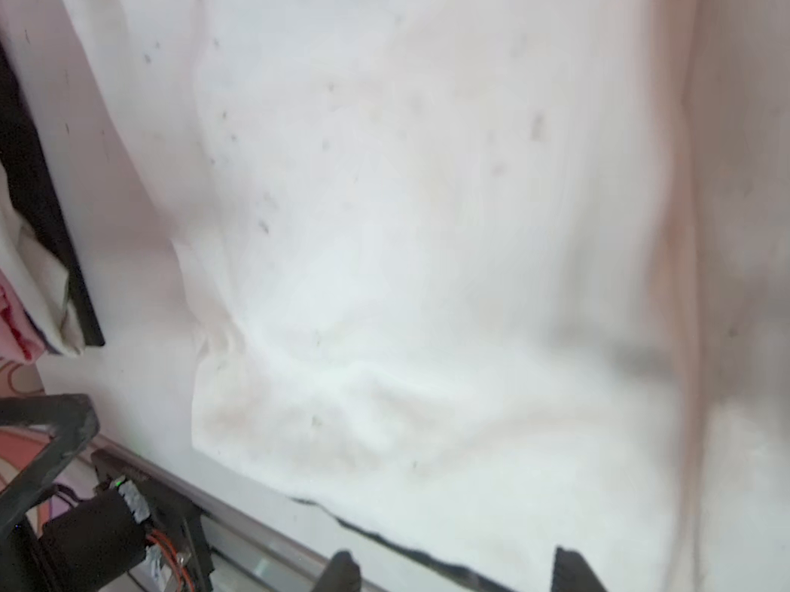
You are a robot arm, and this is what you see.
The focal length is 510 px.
Which direction, left or right, aligns the end effector with the white cloth seen at [29, 265]?
A: right
B: left
Answer: B
Tell me the distance from the viewpoint to the white cloth seen at [29, 265].
A: 0.38 m
B: 0.25 m
Answer: A
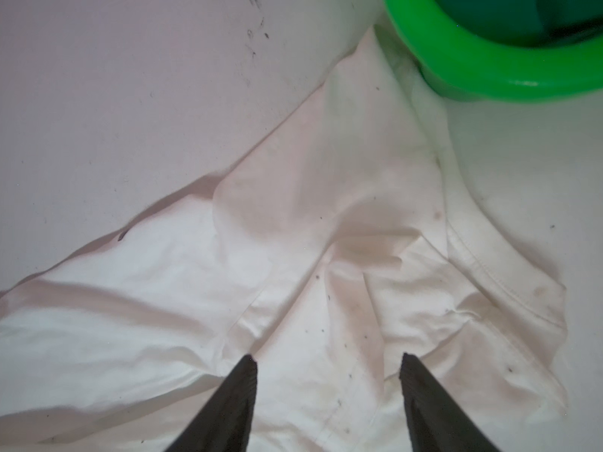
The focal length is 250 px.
Which direction, left or right, aligns the end effector with the green plastic basket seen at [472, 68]?
A: left
B: right
Answer: B
Tell me the distance from the viewpoint to the white cloth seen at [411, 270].
A: 0.34 m
B: 0.18 m
Answer: B
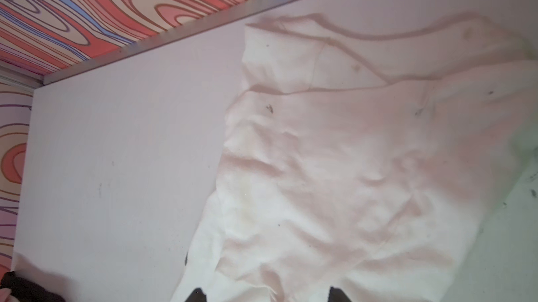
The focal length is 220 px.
Which direction, left or right, aligns the end effector with the cloth seen at [384, 136]?
A: right
B: left
Answer: A
Tell me the distance from the viewpoint to the cloth seen at [384, 136].
A: 0.19 m
B: 0.40 m
Answer: A
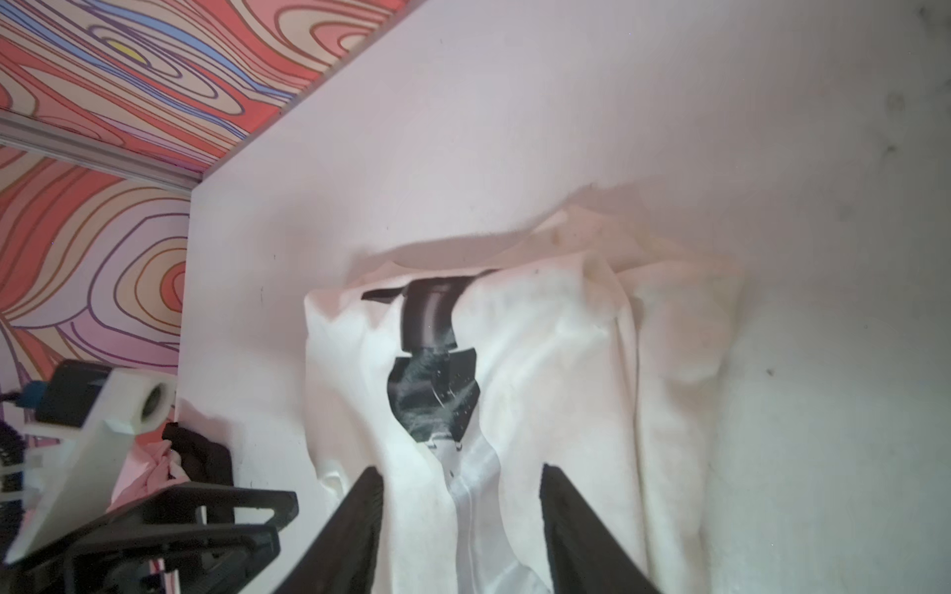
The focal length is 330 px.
Which direction, left or right, aligns the end effector with the cloth seen at [550, 355]?
A: right
B: left
Answer: A
Tell me the distance from the viewpoint to the cloth seen at [550, 355].
A: 0.16 m
B: 0.56 m
C: 0.30 m
Answer: A
